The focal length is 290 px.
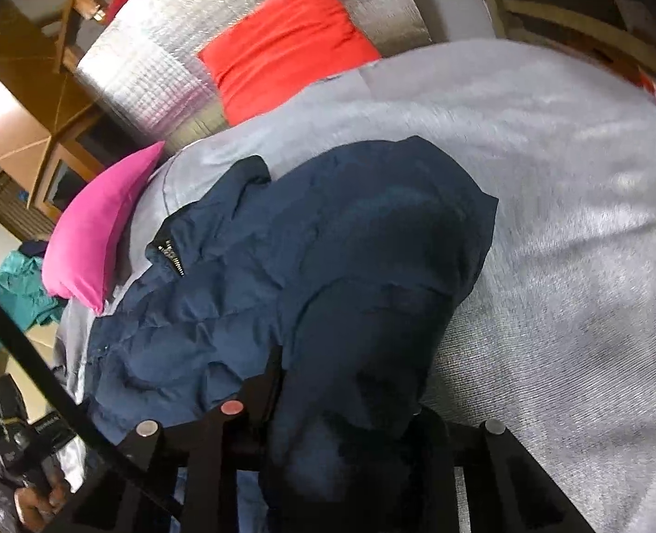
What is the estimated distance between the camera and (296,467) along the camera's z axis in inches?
2.27

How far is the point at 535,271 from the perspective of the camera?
12.2cm

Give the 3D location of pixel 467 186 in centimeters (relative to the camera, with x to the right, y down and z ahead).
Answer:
(7.9, -4.6, 14.3)

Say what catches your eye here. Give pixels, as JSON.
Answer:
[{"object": "jacket", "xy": [311, 241]}]

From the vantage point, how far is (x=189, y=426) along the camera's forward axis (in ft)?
0.22

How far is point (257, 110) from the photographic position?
21.93 inches

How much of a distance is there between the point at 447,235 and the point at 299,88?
54.5 centimetres

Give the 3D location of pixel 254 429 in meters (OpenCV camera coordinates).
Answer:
(-0.020, 0.046, 0.068)

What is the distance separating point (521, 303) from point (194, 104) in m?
0.97

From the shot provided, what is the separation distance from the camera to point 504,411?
9.8cm

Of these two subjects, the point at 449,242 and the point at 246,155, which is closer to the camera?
the point at 449,242

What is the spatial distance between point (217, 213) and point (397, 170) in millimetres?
177

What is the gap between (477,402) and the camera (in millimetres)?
107

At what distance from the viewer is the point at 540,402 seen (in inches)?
3.60

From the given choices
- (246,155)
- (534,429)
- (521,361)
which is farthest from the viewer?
(246,155)

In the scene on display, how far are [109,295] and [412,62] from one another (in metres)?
0.69

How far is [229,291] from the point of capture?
0.17 metres

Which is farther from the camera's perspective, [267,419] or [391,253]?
[391,253]
